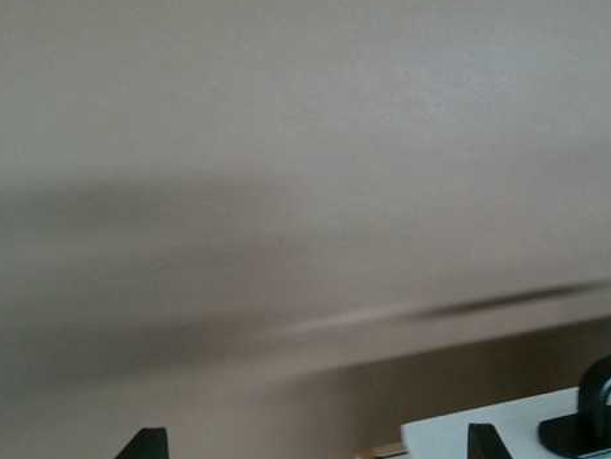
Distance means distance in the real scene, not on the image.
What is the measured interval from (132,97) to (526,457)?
0.285 meters

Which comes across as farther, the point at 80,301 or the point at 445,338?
the point at 445,338

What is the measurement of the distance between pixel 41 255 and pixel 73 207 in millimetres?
36

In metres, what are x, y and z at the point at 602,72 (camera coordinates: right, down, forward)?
(0.208, -0.110, 0.338)

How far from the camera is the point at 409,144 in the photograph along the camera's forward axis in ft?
1.090

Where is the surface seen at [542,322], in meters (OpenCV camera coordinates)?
(0.180, 0.071, 0.368)

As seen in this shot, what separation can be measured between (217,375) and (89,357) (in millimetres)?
81

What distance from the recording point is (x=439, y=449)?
23.5cm

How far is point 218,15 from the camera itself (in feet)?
1.004

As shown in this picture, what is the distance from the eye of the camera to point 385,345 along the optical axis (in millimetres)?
356

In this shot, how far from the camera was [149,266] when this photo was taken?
0.328 meters

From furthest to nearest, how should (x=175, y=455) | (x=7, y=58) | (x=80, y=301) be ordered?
(x=175, y=455)
(x=80, y=301)
(x=7, y=58)

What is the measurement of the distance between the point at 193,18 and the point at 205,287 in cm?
16.3

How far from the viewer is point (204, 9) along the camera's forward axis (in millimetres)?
305

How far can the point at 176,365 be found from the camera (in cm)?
34.2

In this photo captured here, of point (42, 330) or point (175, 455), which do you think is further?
point (175, 455)

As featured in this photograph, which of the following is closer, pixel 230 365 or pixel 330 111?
pixel 330 111

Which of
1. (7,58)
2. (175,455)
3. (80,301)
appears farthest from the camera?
(175,455)

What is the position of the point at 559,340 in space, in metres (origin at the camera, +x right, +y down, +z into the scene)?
(0.197, 0.086, 0.372)

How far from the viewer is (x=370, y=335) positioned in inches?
13.92

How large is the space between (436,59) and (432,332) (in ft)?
0.618

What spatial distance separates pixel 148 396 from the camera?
344 mm

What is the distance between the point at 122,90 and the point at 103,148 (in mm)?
35
